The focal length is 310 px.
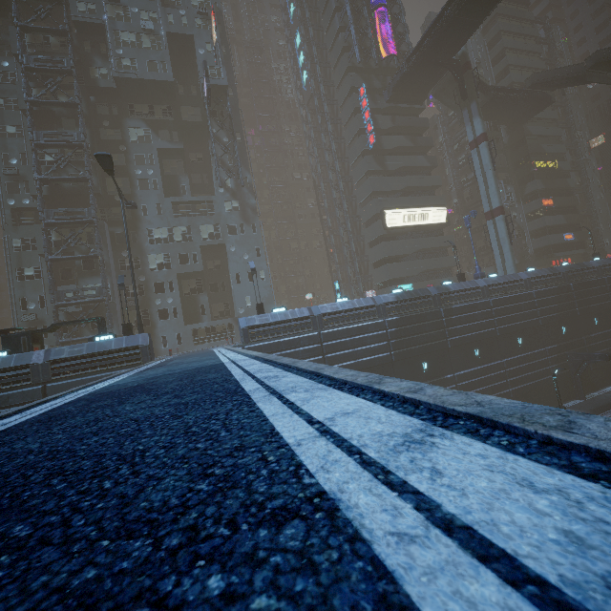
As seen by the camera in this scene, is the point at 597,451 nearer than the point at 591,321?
Yes

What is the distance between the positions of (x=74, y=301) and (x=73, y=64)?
968 inches

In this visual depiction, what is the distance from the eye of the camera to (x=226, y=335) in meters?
36.6

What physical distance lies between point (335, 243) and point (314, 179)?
11.7 m

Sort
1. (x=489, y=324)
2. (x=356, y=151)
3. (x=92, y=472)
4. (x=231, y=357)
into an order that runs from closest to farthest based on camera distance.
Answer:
(x=92, y=472), (x=231, y=357), (x=489, y=324), (x=356, y=151)

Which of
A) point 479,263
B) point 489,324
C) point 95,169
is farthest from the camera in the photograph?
point 479,263

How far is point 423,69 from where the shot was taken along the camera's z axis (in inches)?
1492

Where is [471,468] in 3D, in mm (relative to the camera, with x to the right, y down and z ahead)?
(572, 562, 1056)

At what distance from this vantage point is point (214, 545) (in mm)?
897

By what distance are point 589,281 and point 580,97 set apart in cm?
5327

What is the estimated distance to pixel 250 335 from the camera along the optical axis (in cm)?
2283

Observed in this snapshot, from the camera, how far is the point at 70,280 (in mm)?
32844

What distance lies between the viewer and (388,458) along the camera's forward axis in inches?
48.4

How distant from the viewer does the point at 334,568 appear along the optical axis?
2.41 feet

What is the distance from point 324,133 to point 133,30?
26.2m

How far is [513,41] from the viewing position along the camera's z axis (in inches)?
1982

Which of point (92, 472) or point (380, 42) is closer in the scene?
point (92, 472)

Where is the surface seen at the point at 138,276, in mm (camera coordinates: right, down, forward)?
(-18302, -3199, 33562)

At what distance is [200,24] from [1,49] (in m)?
21.0

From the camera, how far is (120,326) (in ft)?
104

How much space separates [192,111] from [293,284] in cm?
3544

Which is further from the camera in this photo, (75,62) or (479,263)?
(479,263)

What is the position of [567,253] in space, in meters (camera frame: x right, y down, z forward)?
(41.55, -8.25, 48.44)
